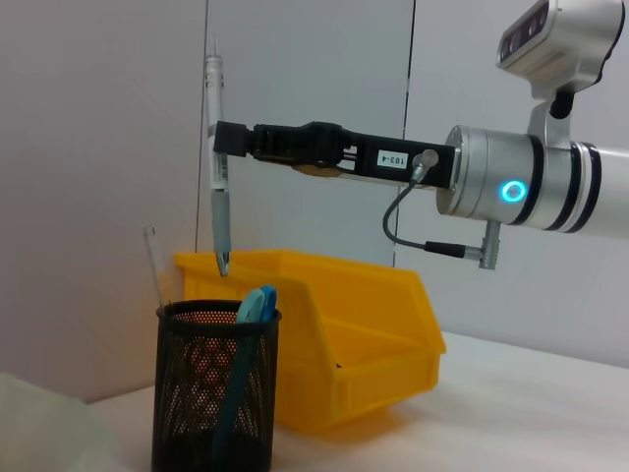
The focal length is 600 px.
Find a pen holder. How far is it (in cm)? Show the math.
Pixel: (201, 341)
Endpoints: (155, 384), (274, 389)
Span in the image = sqrt((274 - 155)^2 + (389 - 384)^2) = 119 px
True span: about 7.6 cm
Depth = focal length * true span / span in the image = 600 * 7.6 / 119 = 38.3 cm
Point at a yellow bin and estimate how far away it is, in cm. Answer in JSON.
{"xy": [361, 341], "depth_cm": 56.5}
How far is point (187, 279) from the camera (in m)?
0.564
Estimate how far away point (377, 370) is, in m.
0.452
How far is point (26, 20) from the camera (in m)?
0.436
